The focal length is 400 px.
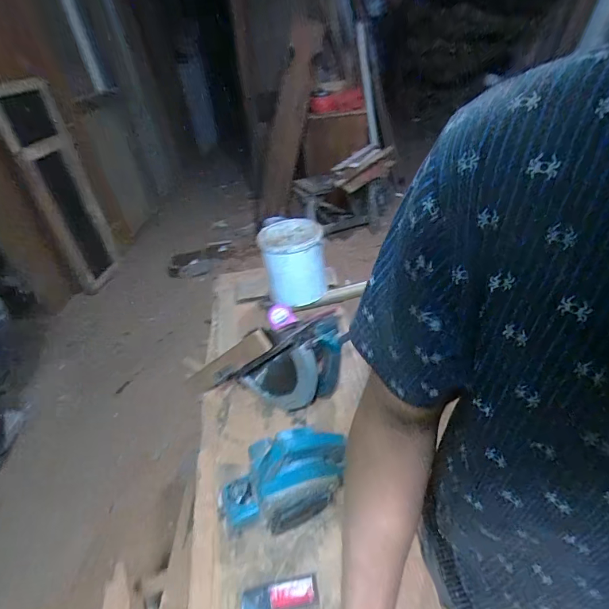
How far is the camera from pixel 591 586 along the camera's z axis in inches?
9.79

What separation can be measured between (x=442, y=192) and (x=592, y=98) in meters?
0.077

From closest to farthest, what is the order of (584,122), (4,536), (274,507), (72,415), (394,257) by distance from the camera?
(584,122) → (394,257) → (274,507) → (4,536) → (72,415)

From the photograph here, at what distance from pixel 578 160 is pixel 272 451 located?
0.643m

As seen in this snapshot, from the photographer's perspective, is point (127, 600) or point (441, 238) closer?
point (441, 238)

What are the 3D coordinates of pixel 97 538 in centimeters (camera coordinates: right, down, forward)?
(-90.3, 101.8, 173.1)

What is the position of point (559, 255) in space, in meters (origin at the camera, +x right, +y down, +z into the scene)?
(0.125, -0.024, 0.194)

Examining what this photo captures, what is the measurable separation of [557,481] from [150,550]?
1.988 meters

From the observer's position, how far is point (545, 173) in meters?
0.191

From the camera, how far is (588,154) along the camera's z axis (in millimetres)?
183

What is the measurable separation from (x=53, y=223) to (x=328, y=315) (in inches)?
77.86

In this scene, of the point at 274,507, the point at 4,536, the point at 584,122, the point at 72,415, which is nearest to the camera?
the point at 584,122

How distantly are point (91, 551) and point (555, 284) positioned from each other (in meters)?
2.129

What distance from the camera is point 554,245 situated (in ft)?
0.638

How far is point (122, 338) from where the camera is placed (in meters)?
2.341

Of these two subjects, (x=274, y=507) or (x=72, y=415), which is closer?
(x=274, y=507)

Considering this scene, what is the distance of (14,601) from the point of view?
151.1cm

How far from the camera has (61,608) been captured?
151.2cm

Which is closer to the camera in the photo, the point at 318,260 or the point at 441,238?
the point at 441,238

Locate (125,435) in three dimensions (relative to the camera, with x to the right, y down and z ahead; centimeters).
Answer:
(-97.7, 71.7, 216.7)

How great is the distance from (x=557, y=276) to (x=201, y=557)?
2.527 feet

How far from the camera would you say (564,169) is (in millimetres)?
187

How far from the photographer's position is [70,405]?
2119mm
